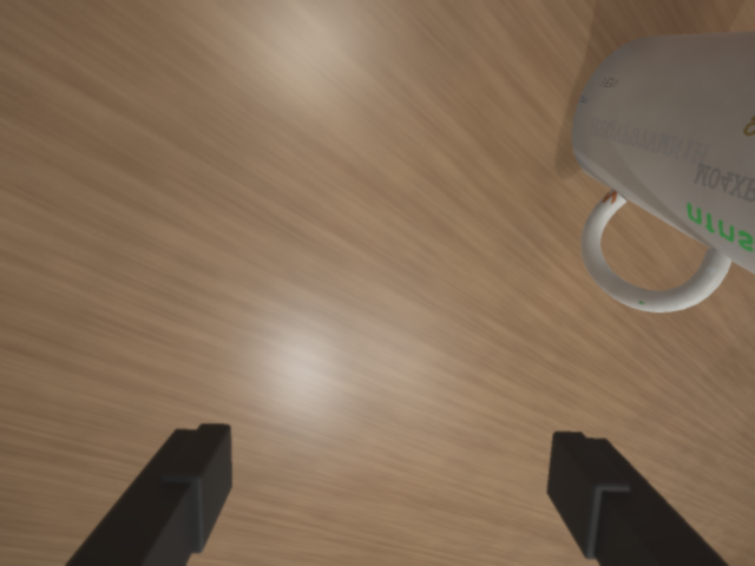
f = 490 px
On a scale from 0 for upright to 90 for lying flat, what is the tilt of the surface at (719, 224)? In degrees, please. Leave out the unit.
4
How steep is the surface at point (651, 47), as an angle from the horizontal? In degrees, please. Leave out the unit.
85
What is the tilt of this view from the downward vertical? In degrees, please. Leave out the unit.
34
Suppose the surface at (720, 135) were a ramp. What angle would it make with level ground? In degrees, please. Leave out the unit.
86
